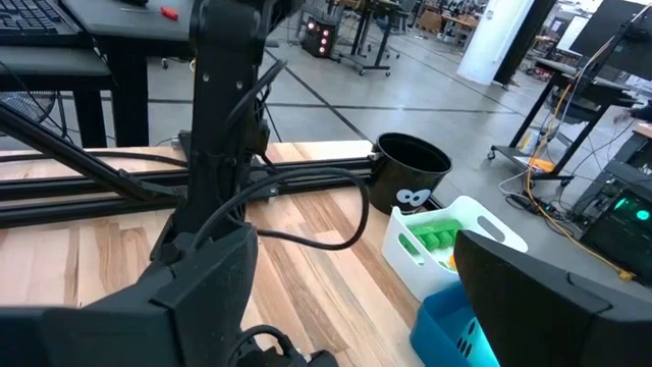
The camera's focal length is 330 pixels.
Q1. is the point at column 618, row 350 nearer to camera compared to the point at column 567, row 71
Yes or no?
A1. Yes

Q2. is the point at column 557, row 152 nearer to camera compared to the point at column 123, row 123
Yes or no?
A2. No

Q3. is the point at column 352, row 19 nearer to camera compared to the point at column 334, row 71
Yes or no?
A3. No

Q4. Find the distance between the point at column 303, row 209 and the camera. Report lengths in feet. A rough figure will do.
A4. 2 ft

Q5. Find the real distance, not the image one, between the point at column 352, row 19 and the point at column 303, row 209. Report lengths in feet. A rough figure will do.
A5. 19 ft

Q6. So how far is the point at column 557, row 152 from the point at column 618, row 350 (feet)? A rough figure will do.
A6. 14 ft

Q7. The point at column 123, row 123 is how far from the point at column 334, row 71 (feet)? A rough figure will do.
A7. 14 ft

